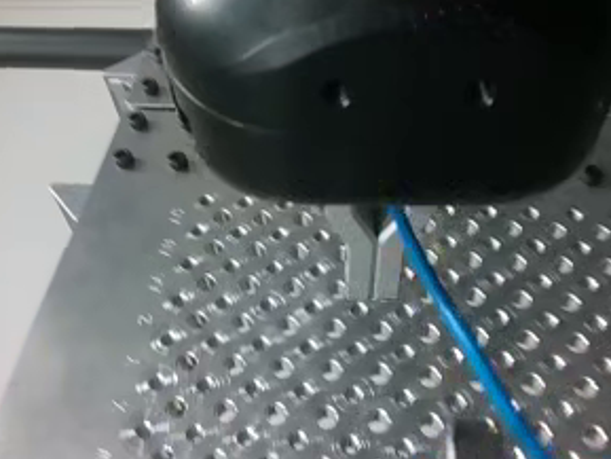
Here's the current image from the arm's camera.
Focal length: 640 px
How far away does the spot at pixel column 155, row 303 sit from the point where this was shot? Depth: 28.8 cm.
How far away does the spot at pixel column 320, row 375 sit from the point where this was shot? Depth: 25.8 cm.
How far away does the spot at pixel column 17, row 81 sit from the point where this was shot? Depth: 164.8 cm.
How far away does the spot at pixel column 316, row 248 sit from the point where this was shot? Depth: 30.2 cm.
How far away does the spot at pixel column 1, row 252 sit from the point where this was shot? Depth: 129.8 cm.
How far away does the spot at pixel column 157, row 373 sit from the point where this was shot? Depth: 26.5 cm.
